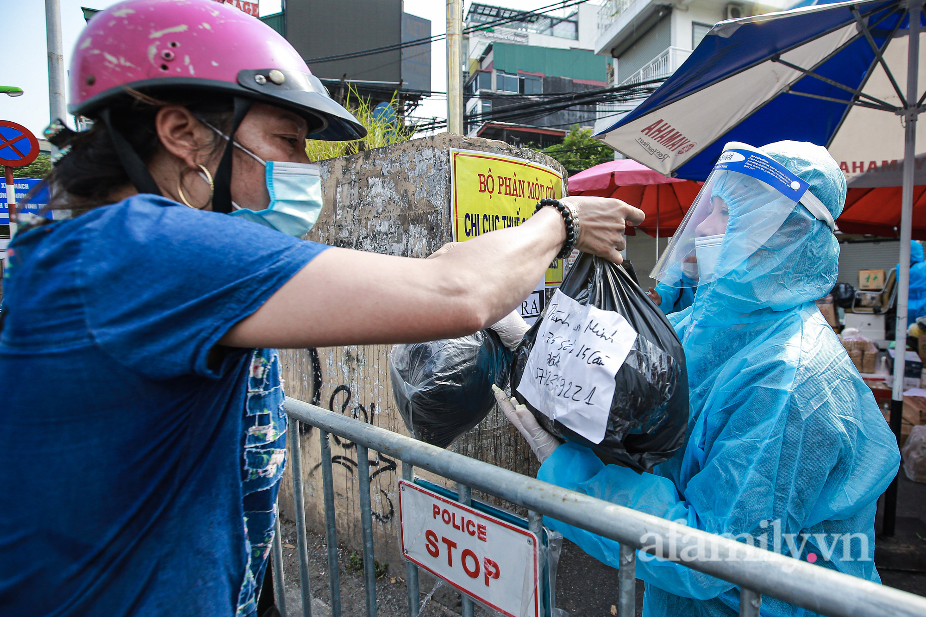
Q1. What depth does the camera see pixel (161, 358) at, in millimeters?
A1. 464 mm

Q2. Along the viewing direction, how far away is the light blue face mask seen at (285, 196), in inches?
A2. 24.9 in

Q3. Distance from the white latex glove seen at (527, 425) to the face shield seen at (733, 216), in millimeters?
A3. 496 mm

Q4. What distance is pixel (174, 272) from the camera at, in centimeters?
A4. 45.6 cm

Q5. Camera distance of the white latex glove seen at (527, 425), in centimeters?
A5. 87.7 cm

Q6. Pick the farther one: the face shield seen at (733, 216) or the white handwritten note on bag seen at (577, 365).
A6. the face shield

